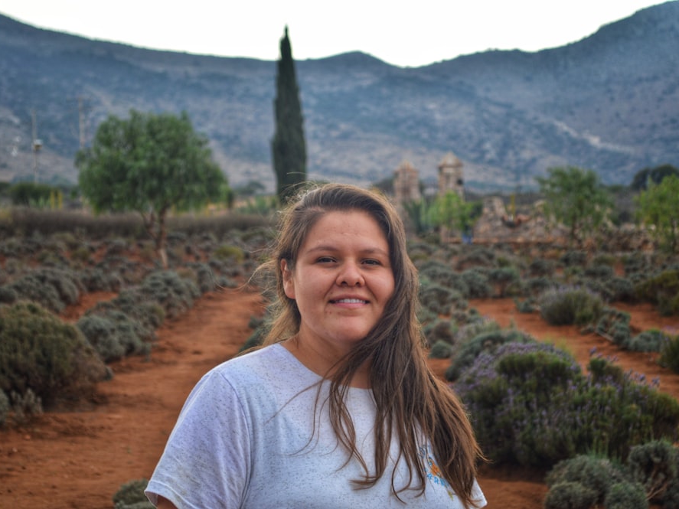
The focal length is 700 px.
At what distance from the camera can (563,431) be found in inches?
179

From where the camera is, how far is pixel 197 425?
5.35 ft

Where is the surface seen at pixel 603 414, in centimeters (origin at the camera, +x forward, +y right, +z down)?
(455, 171, 104)

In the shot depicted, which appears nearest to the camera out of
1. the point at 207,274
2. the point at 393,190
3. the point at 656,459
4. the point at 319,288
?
the point at 319,288

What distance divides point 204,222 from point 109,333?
22.7 meters

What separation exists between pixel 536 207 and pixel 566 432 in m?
21.4

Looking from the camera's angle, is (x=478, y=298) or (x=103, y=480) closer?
(x=103, y=480)

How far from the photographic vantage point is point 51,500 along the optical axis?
4254 mm

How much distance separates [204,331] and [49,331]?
4400 mm

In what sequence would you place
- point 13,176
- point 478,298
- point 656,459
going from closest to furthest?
1. point 656,459
2. point 478,298
3. point 13,176

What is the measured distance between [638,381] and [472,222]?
23.0 metres

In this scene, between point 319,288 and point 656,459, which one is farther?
point 656,459

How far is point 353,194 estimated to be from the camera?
6.73 ft

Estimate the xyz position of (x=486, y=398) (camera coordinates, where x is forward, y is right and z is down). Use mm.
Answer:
(5173, 1085, 1063)

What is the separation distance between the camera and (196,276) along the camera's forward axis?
16877 mm

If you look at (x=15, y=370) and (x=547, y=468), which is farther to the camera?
(x=15, y=370)

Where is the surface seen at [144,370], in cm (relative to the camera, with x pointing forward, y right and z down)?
(836, -235, 140)

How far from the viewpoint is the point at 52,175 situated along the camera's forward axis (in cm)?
6912

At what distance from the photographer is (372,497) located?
1.70 m

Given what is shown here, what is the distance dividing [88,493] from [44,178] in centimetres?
6988

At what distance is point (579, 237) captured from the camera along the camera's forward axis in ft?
68.9

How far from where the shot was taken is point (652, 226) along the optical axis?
20.6 m

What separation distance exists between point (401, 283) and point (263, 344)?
1.63 ft
